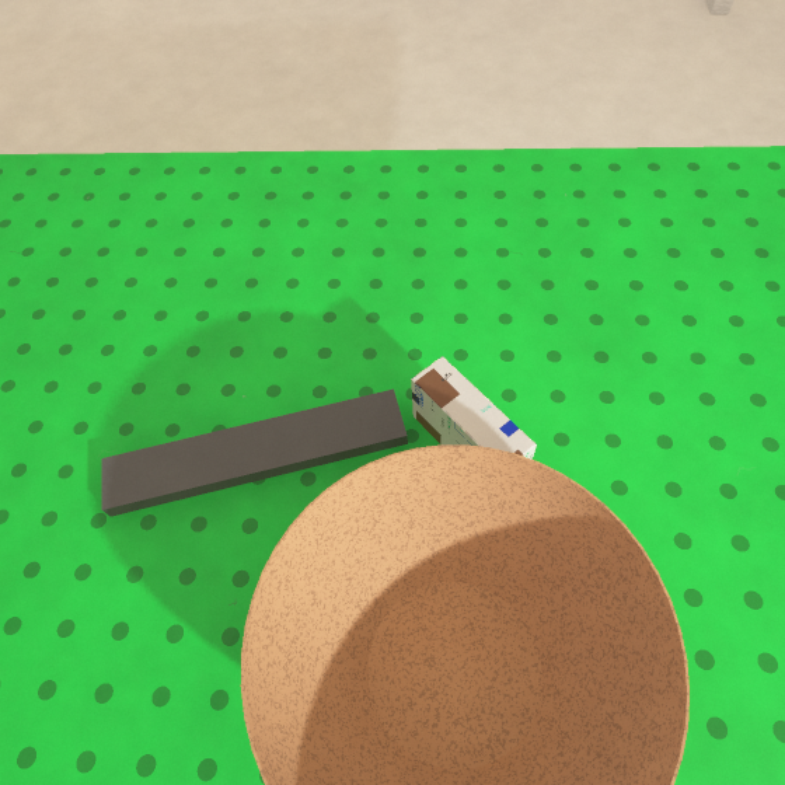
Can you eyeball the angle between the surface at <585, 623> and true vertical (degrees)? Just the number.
36
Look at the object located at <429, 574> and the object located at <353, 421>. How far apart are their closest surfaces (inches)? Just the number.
2.5
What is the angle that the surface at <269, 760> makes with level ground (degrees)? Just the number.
78
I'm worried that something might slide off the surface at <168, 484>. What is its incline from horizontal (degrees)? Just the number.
0
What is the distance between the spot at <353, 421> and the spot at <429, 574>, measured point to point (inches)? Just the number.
4.0
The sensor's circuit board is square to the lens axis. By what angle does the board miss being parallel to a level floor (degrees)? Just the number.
31
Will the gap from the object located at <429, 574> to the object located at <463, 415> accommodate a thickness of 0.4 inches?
yes
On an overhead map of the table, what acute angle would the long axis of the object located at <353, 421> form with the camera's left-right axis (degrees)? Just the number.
14
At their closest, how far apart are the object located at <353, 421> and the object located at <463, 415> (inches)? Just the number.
0.3
